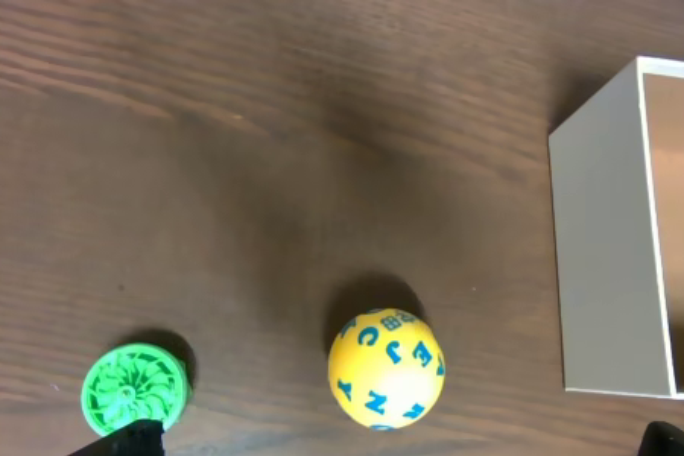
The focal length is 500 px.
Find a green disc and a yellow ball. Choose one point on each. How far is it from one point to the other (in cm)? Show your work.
Green disc: at (136, 385), depth ≈ 25.9 cm
Yellow ball: at (385, 351), depth ≈ 25.3 cm
Gap across the image ≈ 13.3 cm
Depth gap = 25.9 - 25.3 = 0.6 cm
Distance = √(gap across the image² + depth gap²) = √(13.3² + 0.6²) = 13.3 cm
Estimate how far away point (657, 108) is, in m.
0.315
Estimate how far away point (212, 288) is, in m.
0.302
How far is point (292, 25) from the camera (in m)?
0.344
